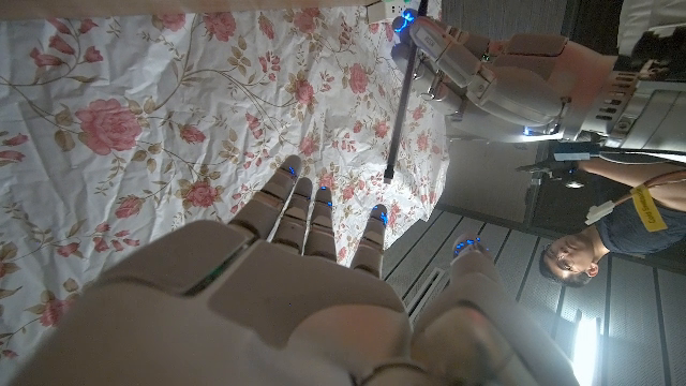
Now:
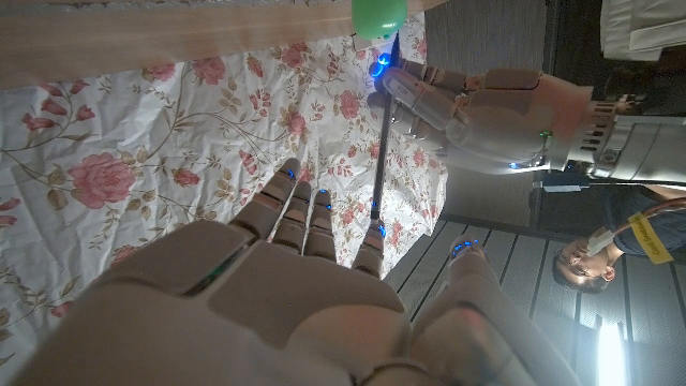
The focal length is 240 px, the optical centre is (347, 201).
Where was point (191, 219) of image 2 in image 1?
[195, 177]
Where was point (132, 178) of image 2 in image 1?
[138, 128]
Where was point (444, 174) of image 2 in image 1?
[445, 161]
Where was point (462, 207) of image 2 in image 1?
[459, 199]
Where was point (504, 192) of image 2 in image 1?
[502, 186]
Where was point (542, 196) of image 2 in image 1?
[539, 193]
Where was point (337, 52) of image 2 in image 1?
[350, 22]
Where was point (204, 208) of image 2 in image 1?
[208, 167]
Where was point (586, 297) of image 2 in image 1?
[570, 292]
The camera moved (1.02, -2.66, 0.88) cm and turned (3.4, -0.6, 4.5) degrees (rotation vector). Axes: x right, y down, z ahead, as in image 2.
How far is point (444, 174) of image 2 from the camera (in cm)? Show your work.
Match in image 1: (445, 161)
Lens distortion: small
Corrected for the turn = (445, 161) rotated by (-3.4, 0.6, -4.5) degrees = (444, 168)
Parallax in y = 168 - 174 = -6 px, too small to triangulate
Estimated depth ≈ 121.1 cm
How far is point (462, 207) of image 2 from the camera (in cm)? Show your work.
Match in image 1: (459, 199)
Lens distortion: small
Corrected for the turn = (459, 199) rotated by (-3.4, 0.6, -4.5) degrees = (462, 204)
Parallax in y = 204 - 207 = -3 px, too small to triangulate
Estimated depth ≈ 231.6 cm
